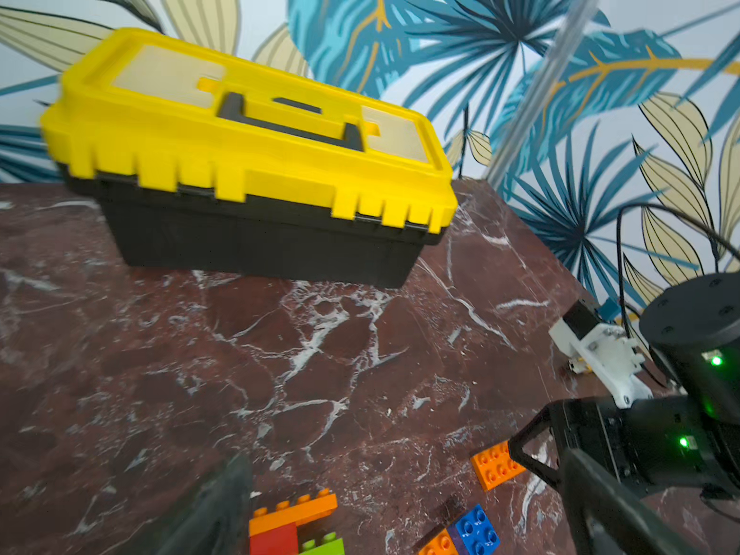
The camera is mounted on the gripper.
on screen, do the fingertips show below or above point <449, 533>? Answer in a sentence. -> The fingertips appear above point <449, 533> in the photo.
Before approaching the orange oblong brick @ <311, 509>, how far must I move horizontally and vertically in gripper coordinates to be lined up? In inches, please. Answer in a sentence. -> Aligning the claw with the orange oblong brick @ <311, 509> in the gripper frame takes 2.8 in left and 6.7 in down.
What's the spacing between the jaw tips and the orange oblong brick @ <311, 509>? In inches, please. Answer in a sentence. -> It measures 8.0 in.
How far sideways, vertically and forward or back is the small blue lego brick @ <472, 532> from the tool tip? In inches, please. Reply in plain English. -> 2.4 in right, 8.4 in down and 3.6 in forward in the hand's frame.
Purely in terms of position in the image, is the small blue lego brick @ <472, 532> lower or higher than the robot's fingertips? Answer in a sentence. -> In the image, the small blue lego brick @ <472, 532> appears lower than the robot's fingertips.
